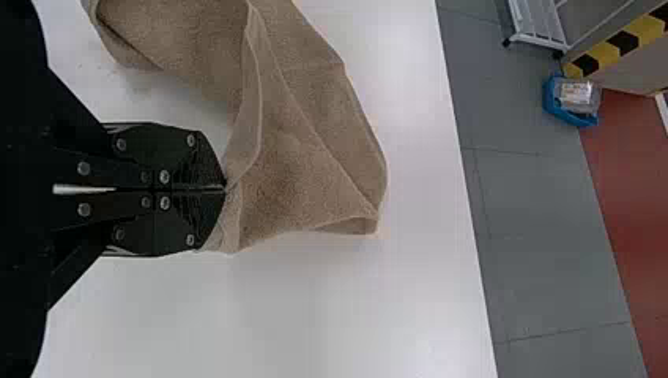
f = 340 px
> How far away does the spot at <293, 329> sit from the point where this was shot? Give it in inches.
Maybe 13.5 in.
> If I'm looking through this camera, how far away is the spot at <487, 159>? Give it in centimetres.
Depth: 159.4 cm.
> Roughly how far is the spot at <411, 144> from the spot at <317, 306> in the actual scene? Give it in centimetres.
My estimate is 23.8 cm.
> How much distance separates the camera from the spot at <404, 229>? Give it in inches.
Looks like 16.3 in.
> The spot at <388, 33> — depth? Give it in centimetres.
Roughly 49.8 cm.
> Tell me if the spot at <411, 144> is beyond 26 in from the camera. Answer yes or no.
No.
